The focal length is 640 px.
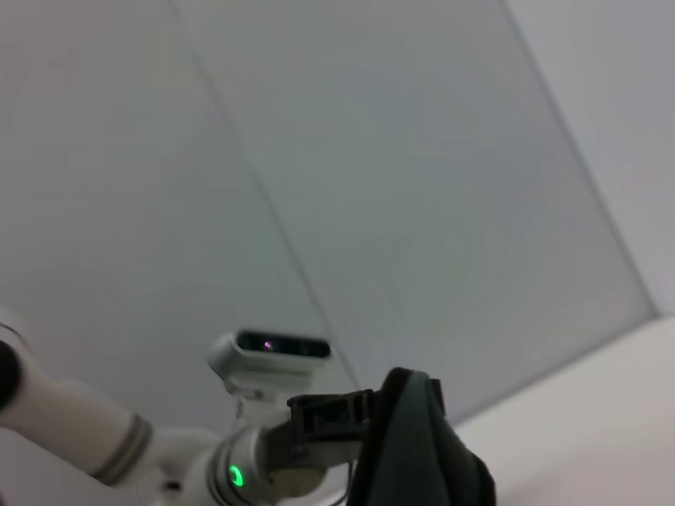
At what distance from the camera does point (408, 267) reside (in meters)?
0.826

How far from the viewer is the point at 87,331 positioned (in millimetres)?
759

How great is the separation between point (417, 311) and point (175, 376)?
0.313 meters

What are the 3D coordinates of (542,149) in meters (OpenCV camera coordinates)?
(0.262, -0.140, 0.851)

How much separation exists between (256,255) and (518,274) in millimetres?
345

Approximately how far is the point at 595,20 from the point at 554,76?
8.7 centimetres

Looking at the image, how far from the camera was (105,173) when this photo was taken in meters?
0.760

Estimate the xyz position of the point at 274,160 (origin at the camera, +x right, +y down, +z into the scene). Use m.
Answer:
(-0.087, -0.117, 0.795)

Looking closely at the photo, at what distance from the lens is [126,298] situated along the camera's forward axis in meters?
0.766

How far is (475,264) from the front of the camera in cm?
84.0

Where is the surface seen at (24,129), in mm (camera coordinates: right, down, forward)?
(-371, -146, 748)

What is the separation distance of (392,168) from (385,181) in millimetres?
20

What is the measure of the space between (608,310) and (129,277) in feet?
2.040

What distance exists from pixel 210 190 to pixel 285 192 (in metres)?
0.091

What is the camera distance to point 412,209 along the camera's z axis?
0.825 m

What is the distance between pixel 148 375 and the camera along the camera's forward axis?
772mm

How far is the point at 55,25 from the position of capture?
74.8cm

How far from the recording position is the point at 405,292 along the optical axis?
2.713 ft
